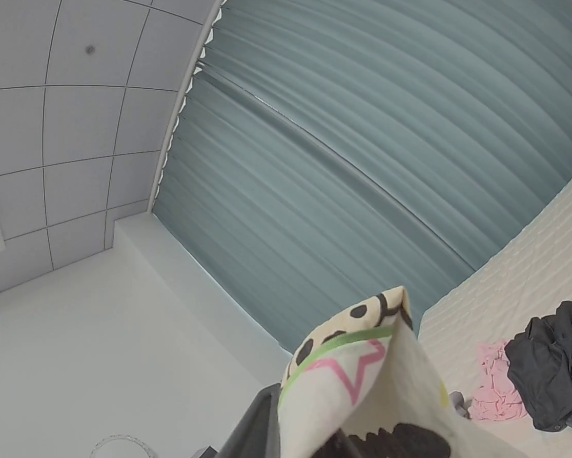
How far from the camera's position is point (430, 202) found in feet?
4.86

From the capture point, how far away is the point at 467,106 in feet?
4.07

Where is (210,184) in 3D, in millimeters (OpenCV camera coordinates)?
(-669, -402, 2310)

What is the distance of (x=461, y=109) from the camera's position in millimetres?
1260

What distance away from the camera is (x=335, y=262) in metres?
1.91

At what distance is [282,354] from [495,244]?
1.95 m

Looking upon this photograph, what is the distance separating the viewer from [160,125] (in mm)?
2244

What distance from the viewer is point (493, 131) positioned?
1.20 m

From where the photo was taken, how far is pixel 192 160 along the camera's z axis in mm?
2352

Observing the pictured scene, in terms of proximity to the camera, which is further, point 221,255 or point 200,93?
point 221,255

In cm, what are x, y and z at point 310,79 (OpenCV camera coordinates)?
(16.3, -99.0, 163.3)

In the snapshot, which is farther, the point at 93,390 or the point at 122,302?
the point at 122,302

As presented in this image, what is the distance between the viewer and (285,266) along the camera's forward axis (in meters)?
2.14

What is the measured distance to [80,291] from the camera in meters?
2.15

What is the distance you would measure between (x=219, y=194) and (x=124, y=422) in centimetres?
206.0

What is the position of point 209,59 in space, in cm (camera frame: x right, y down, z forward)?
(-62.8, -142.4, 196.5)

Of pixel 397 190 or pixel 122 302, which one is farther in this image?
pixel 122 302

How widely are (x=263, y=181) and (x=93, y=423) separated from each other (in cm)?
232.3

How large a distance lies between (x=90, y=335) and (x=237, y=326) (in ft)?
4.47

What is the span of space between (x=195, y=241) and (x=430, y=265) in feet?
7.01

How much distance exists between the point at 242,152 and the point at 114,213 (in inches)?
60.86

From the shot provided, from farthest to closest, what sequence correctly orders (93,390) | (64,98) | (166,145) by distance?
(166,145) → (93,390) → (64,98)

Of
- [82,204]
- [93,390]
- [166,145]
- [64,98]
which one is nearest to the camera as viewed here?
[64,98]
